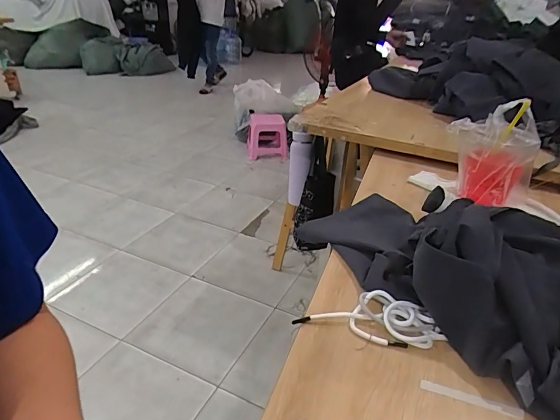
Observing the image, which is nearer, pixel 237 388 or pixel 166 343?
pixel 237 388

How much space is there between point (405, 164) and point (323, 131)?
22.1 cm

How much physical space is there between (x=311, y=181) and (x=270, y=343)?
23.40 inches

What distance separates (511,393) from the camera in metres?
0.415

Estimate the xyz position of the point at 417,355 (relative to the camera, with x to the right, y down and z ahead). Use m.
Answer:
(0.158, 0.167, 0.463)

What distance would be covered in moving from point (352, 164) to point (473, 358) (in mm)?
1070

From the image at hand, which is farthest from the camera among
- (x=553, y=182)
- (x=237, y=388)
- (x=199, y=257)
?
(x=199, y=257)

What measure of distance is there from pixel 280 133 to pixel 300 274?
1.334 metres

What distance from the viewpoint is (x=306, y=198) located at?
131.4 centimetres

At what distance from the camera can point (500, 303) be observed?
17.58 inches

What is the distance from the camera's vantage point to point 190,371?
132.4cm

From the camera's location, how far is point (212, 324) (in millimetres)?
1546

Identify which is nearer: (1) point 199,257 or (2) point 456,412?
(2) point 456,412

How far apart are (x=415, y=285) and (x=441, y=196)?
0.160 metres

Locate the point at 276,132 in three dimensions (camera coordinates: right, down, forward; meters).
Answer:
(-0.029, -0.558, 2.923)

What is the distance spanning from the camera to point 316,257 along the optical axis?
1.885 metres

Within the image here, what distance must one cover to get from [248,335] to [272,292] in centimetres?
23.2

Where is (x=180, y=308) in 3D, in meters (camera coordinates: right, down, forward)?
(-0.393, 0.390, 1.598)

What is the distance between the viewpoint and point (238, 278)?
1738mm

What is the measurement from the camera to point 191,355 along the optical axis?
139.3cm

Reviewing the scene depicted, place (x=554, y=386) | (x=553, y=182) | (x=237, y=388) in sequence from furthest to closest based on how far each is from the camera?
(x=237, y=388)
(x=553, y=182)
(x=554, y=386)

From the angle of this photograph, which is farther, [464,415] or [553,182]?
[553,182]

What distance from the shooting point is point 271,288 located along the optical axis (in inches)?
66.65
